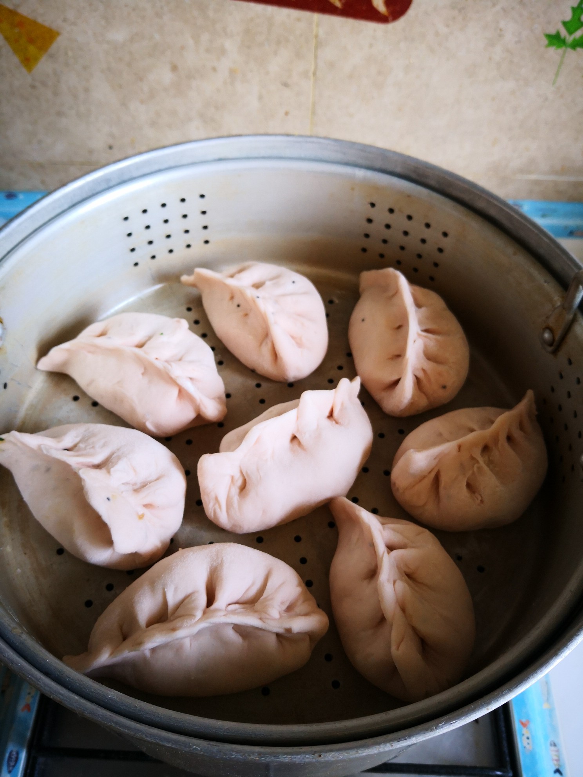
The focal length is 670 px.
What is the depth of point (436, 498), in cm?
33.5
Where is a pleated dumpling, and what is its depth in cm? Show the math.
Position in the image: (205, 625)
Edges: (63, 660), (315, 604)
Apparent size = sqrt((315 - 63)^2 + (660 - 604)^2) = 258 px
Real size: about 11.0 cm
Depth = focal length * real size / apparent size = 670 * 11.0 / 258 = 28.6 cm
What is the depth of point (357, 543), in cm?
31.6
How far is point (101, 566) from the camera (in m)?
0.323
